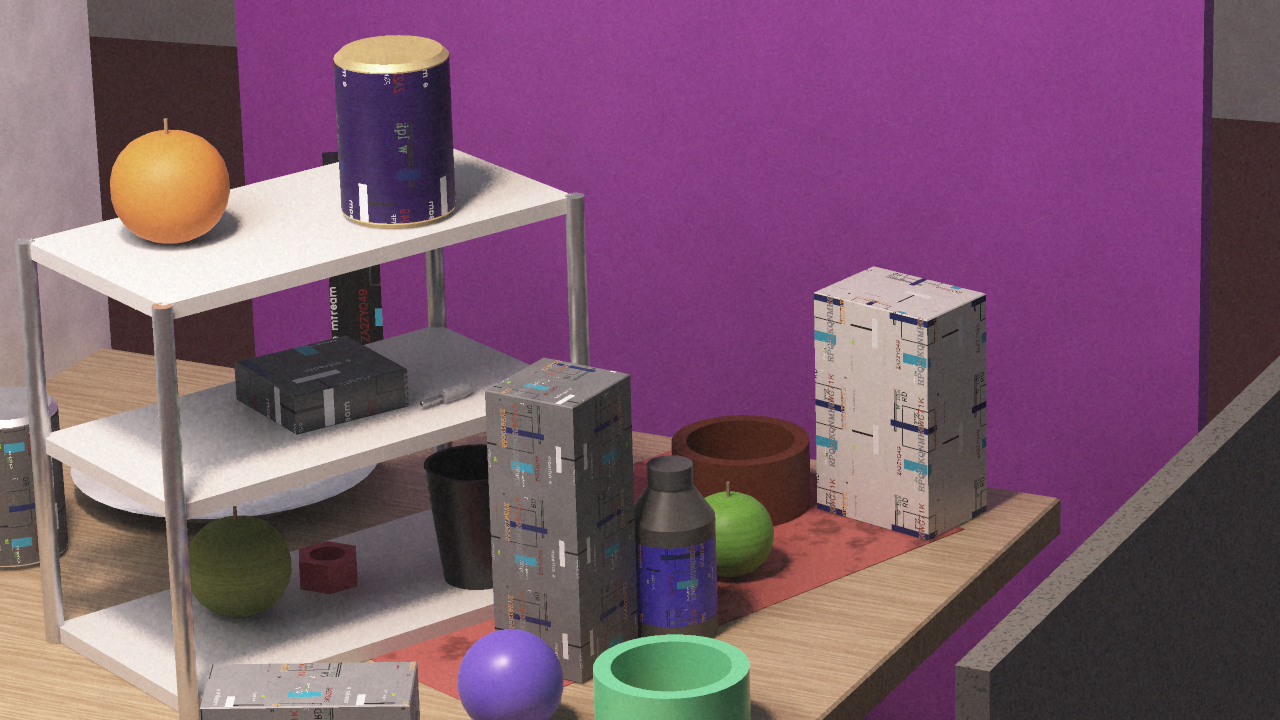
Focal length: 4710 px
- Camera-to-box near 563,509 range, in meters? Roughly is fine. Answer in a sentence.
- Along the camera's viewing axis, the box near 563,509 is 3.0 metres out.
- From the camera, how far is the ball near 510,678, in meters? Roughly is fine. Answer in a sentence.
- The range from the camera to the ball near 510,678 is 2.9 metres.
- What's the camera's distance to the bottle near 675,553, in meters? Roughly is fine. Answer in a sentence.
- From where the picture was taken, the bottle near 675,553 is about 3.1 metres away.
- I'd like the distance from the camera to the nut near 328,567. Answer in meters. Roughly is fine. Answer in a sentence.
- The nut near 328,567 appears at a camera distance of 3.1 metres.
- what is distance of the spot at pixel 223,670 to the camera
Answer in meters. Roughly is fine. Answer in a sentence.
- The spot at pixel 223,670 sits 2.9 metres from the camera.
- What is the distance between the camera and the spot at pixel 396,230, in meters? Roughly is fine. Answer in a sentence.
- The spot at pixel 396,230 is at a depth of 3.0 metres.
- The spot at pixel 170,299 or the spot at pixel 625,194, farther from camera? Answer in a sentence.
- Of the spot at pixel 170,299 and the spot at pixel 625,194, the one with the larger depth is the spot at pixel 625,194.
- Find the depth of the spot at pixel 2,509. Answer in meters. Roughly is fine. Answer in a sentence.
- Looking through the camera, the spot at pixel 2,509 is about 3.2 metres away.
